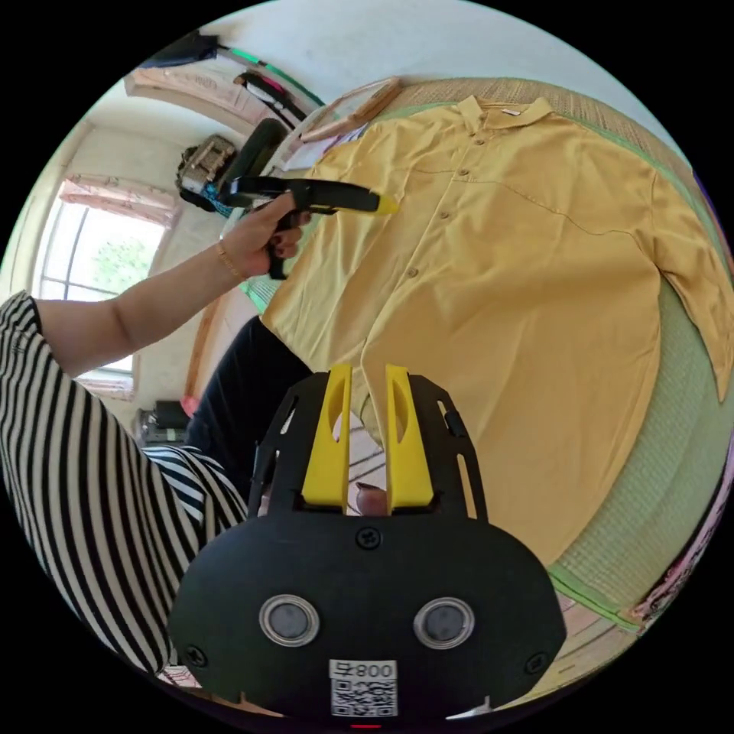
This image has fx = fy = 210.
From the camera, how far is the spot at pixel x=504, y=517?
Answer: ~146 mm
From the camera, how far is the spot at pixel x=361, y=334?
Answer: ~263 mm
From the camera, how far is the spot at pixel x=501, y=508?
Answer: ~149 mm
